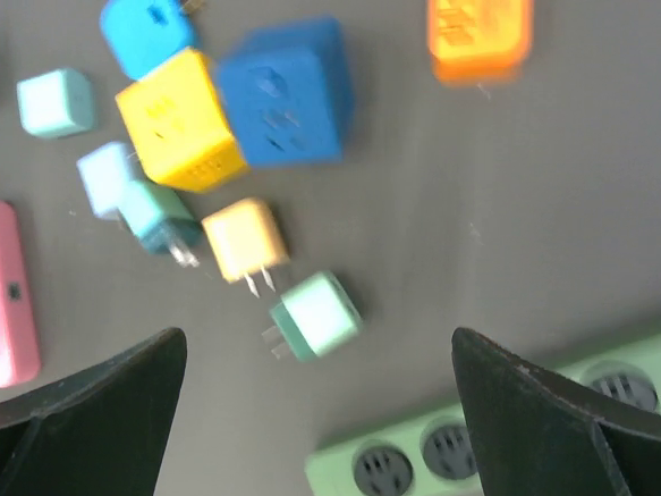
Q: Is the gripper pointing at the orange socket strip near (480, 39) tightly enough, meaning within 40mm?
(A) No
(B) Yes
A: (A) No
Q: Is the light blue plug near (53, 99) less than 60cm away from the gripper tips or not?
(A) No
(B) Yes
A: (B) Yes
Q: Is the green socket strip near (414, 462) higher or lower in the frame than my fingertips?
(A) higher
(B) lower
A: (B) lower
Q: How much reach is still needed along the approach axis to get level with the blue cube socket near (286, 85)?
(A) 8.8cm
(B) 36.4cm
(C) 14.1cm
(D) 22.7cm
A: (C) 14.1cm
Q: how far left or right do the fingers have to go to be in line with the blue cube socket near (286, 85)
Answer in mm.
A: left by 18mm
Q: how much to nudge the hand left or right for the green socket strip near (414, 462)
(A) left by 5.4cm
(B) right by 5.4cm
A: (B) right by 5.4cm
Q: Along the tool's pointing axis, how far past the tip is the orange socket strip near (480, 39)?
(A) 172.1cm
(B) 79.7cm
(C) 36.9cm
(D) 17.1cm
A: (D) 17.1cm
